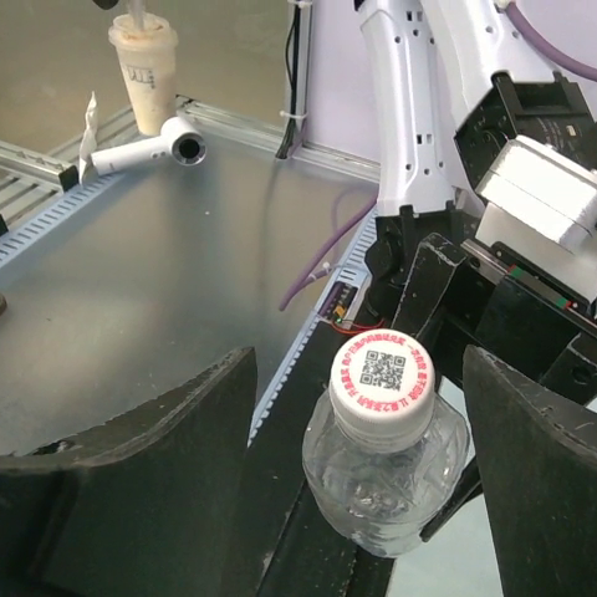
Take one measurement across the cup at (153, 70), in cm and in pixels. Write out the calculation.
Real size ≈ 7.5 cm
Edges: (125, 79), (176, 63)
Apparent size = √((176 − 125)² + (79 − 63)²) = 53 px
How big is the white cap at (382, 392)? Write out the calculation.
Real size ≈ 3.5 cm
Edges: (382, 330), (382, 452)
Apparent size = 452 − 330 = 122 px
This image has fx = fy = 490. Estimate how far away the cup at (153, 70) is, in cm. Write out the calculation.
Depth = focal length × real size ÷ apparent size = 490 × 7.5 ÷ 53 = 69.3 cm
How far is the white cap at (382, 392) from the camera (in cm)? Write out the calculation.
Depth = focal length × real size ÷ apparent size = 490 × 3.5 ÷ 122 = 14.1 cm
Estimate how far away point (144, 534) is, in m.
0.074
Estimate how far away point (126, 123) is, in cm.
78.6
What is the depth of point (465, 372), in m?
0.145
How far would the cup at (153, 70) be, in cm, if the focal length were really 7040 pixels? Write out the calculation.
Depth = focal length × real size ÷ apparent size = 7040 × 7.5 ÷ 53 = 996.2 cm
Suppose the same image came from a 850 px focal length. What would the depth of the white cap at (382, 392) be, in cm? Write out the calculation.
Depth = focal length × real size ÷ apparent size = 850 × 3.5 ÷ 122 = 24.4 cm
